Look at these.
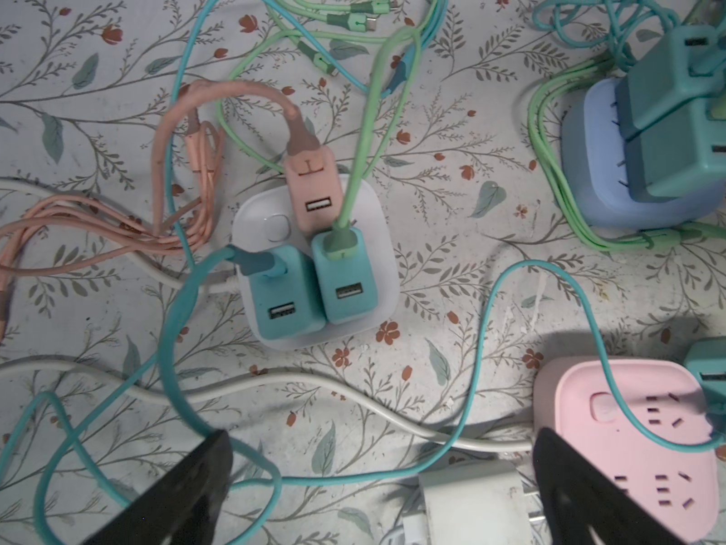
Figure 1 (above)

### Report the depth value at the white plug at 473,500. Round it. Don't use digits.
Seven inches.

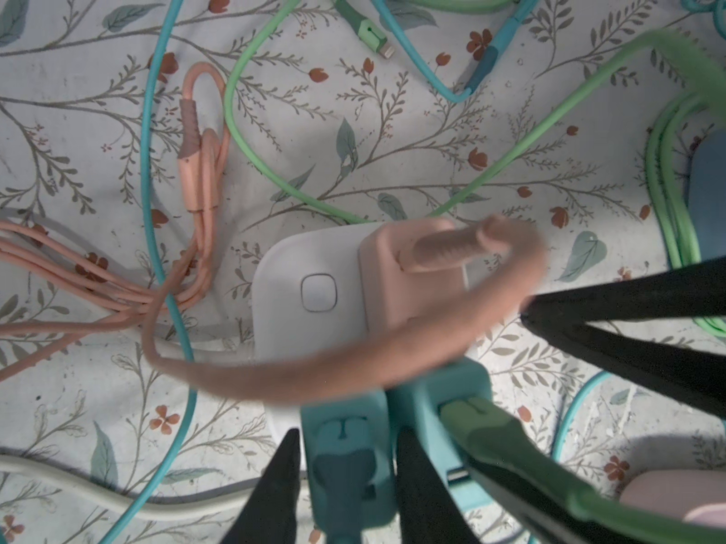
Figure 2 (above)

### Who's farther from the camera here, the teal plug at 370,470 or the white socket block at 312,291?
The white socket block.

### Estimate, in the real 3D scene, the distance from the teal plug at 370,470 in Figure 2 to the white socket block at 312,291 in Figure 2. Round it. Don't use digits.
Three inches.

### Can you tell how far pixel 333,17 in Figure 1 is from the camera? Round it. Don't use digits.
Ten inches.

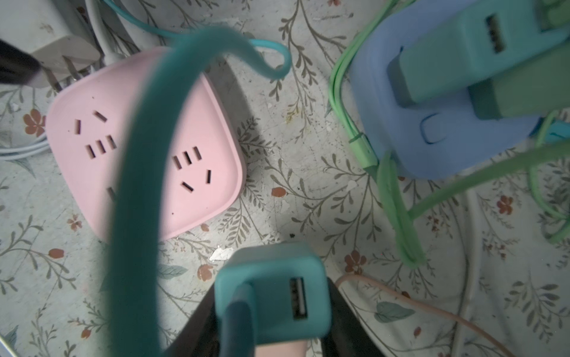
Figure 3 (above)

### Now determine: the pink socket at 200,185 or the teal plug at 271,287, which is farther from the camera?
The pink socket.

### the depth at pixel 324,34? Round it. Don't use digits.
Six inches.

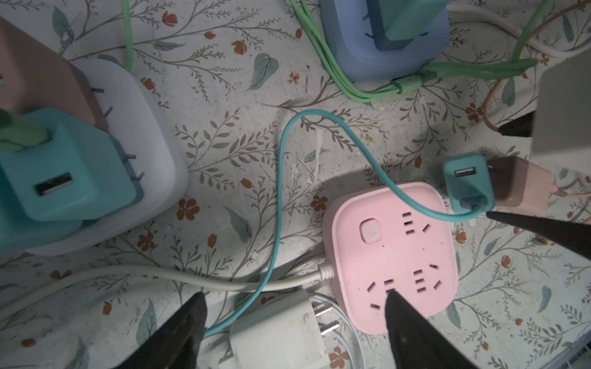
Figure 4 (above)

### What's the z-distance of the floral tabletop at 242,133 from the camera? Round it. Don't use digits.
Seven inches.

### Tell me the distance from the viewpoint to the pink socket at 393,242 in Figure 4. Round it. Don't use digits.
Six inches.

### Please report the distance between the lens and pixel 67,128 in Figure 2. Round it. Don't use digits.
Six inches.

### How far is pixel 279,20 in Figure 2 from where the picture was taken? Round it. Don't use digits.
Six inches.

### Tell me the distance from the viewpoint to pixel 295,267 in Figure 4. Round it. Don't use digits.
Seven inches.

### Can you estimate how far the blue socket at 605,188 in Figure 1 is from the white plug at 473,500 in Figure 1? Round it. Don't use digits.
Eight inches.

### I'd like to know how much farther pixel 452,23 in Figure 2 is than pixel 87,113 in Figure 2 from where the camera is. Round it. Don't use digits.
One inch.

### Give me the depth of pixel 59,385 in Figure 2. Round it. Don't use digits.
Six inches.

